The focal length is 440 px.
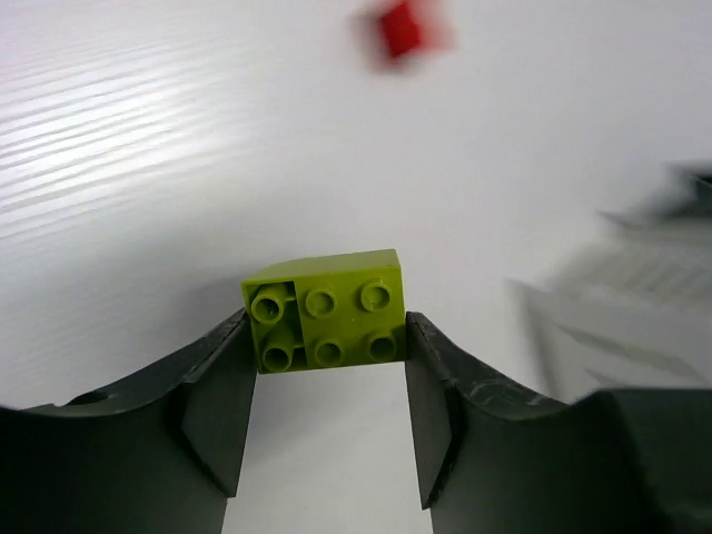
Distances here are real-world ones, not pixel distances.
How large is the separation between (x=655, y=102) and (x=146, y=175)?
0.41 meters

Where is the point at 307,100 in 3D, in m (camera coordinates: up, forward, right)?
(0.092, 0.235, -0.022)

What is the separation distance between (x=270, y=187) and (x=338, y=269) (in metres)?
0.12

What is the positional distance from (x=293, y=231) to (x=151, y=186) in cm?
7.4

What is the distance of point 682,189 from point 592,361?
8.60 inches

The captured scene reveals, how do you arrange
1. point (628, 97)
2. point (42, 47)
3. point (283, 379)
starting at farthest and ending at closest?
1. point (628, 97)
2. point (283, 379)
3. point (42, 47)

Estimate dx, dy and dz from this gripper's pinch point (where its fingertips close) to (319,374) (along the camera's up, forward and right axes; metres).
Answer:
(-0.045, 0.111, -0.011)

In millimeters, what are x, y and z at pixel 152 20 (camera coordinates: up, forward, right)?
(115, 197, -89)

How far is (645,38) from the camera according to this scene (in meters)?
0.35

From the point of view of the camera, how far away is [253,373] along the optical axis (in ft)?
0.45

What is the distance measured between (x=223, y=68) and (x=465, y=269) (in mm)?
194

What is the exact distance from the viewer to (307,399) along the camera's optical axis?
0.851 feet

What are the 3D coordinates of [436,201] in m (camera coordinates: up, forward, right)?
(0.045, 0.282, 0.057)

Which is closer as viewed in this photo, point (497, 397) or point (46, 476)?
point (46, 476)

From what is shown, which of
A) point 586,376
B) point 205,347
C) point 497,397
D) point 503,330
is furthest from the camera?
point 503,330

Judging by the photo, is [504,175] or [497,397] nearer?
[497,397]

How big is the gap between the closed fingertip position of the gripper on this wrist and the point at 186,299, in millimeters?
105

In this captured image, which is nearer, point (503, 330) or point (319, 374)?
point (319, 374)

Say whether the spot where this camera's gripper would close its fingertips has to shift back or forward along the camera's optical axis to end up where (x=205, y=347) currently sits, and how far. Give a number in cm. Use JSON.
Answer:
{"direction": "back", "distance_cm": 4.4}

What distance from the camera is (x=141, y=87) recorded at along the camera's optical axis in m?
0.20

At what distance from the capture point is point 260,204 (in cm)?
23.1

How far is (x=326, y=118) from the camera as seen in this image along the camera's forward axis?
9.48 inches

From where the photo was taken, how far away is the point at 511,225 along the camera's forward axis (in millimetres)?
314

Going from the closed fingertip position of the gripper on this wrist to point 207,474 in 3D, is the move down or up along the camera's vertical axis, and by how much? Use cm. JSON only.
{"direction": "down", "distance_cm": 2.7}

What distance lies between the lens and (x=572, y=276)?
1.061 ft

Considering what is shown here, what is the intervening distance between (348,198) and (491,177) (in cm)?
11.1

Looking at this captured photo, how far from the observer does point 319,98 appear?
238 mm
